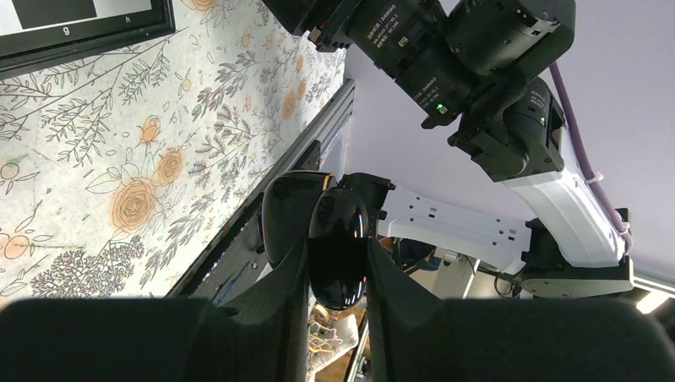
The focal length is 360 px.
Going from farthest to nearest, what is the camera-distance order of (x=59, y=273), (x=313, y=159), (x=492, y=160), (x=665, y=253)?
1. (x=665, y=253)
2. (x=313, y=159)
3. (x=492, y=160)
4. (x=59, y=273)

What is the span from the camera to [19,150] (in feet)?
0.593

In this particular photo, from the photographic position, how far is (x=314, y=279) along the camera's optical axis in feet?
0.432

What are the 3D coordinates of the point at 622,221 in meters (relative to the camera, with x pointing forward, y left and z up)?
(0.382, -0.309, -0.034)

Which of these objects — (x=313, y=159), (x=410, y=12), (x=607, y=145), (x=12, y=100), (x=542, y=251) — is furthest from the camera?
(x=607, y=145)

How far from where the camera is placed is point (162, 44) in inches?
9.78

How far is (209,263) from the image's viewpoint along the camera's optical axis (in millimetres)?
392

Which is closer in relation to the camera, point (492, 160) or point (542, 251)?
point (492, 160)

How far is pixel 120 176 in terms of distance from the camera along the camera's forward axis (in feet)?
0.803

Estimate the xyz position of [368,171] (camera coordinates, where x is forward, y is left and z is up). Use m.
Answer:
(0.899, -0.078, 0.049)

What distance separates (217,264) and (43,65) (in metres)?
0.284

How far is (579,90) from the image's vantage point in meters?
0.630

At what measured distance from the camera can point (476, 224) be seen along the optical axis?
0.475m

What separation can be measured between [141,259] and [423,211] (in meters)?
0.342

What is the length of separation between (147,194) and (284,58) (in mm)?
233

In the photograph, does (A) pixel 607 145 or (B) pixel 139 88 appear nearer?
(B) pixel 139 88

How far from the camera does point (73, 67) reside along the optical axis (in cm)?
19.5

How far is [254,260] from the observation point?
50.2cm

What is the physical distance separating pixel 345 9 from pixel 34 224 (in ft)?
0.773

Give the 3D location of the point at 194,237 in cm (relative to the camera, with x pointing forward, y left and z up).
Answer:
(35.0, 13.7, -4.4)

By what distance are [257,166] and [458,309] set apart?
41.5 cm

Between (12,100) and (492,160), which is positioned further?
(492,160)

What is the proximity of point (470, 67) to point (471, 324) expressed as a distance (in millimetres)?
256
